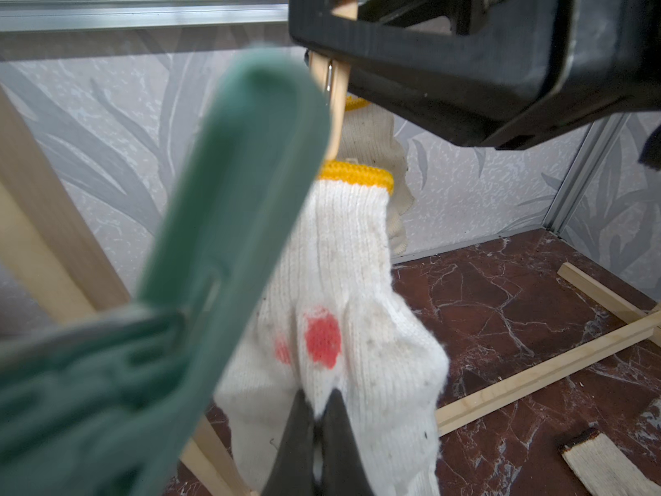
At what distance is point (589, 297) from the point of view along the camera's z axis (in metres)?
0.495

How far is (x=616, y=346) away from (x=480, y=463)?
263 mm

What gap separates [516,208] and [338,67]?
0.689 meters

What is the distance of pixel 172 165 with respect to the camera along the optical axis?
36.7 centimetres

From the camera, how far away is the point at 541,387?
0.369 meters

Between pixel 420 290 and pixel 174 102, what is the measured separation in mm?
458

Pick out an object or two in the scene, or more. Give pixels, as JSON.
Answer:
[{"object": "glove", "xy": [350, 267]}]

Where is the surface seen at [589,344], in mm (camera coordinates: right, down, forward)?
(336, 117, 375)

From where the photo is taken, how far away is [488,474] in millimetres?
307

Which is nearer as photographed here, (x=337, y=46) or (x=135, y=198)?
(x=337, y=46)

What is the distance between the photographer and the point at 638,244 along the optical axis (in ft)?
1.842

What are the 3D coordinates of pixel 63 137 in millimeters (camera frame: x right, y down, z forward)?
(-312, -121, 311)

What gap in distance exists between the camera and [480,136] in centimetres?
11.5

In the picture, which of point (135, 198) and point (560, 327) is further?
point (560, 327)

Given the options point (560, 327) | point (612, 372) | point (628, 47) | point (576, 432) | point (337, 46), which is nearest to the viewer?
point (628, 47)

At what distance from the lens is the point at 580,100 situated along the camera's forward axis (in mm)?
72

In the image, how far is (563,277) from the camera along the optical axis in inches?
20.77
